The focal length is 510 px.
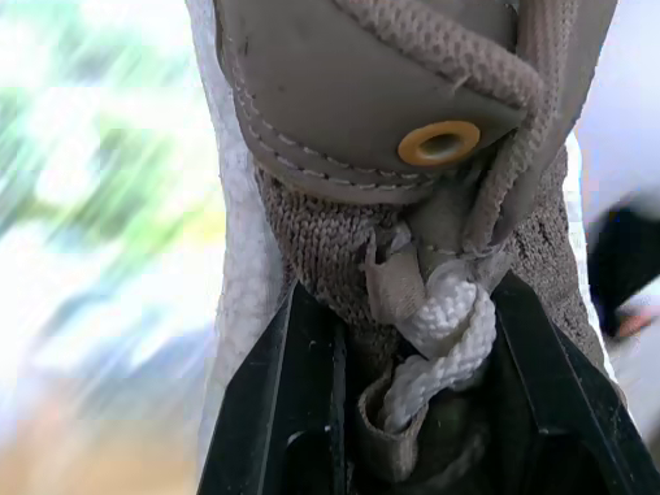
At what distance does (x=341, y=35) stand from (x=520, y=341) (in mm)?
43

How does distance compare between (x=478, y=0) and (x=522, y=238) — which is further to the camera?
(x=522, y=238)

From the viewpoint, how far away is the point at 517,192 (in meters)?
0.061

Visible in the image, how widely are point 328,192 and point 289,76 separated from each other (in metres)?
0.014

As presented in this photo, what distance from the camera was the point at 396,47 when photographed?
2.00 inches

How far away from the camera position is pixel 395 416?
67mm

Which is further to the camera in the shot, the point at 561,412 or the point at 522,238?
the point at 522,238

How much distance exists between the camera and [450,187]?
0.062 m

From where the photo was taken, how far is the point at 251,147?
0.064 meters

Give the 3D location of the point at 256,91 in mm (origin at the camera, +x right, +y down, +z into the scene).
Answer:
(-8, -18, 59)

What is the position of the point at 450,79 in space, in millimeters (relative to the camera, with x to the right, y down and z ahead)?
(12, -17, 52)

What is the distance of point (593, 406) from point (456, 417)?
1.7 centimetres

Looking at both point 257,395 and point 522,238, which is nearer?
point 257,395

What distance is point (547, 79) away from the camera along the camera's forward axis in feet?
0.186

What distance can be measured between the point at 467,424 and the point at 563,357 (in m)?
0.016

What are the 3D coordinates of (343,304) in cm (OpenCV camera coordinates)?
(0.2, 0.8, 6.9)

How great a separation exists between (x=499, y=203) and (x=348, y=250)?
0.063ft

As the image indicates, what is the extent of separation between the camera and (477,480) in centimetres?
6.8

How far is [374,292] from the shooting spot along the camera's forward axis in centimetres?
6.4

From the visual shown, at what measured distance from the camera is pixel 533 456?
5.9 centimetres

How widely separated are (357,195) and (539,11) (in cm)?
3.1
